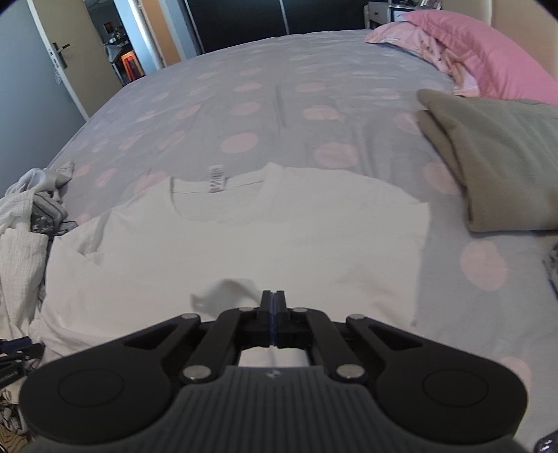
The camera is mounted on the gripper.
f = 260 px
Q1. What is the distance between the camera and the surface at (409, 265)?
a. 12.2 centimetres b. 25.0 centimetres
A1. b

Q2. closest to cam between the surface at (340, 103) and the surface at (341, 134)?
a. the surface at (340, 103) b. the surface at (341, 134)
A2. b

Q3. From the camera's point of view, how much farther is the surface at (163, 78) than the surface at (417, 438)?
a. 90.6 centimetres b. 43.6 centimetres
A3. a

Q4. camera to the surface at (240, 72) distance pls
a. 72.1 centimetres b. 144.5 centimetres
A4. a

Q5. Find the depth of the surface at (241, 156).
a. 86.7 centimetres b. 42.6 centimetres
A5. b

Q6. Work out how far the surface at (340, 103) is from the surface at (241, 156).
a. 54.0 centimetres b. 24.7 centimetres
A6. b

